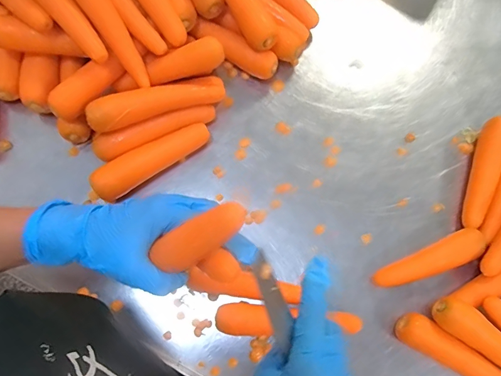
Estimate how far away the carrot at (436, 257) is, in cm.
53.0
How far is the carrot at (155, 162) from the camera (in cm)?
54.1
